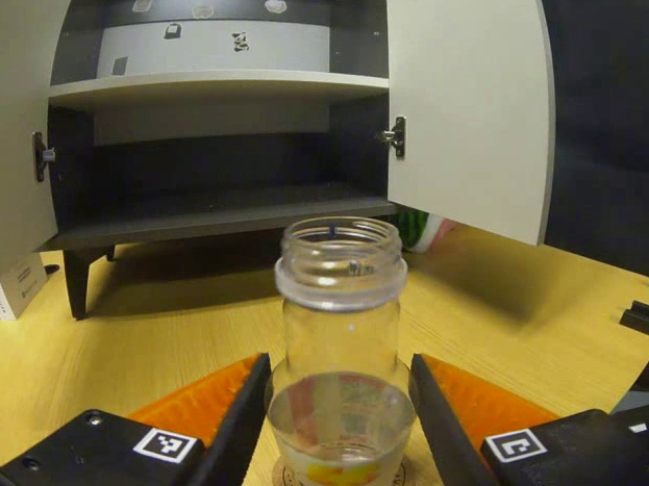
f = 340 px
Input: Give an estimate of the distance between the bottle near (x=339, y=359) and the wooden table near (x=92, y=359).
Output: Roughly 0.329 m
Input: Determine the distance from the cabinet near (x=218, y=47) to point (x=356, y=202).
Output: Roughly 0.444 m
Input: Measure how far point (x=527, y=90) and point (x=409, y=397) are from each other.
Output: Roughly 0.287 m
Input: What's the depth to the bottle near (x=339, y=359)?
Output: Roughly 0.105 m
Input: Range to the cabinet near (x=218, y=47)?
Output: Roughly 0.515 m
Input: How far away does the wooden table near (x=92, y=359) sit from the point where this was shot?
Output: Roughly 0.279 m
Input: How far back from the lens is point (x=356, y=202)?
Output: Roughly 0.463 m
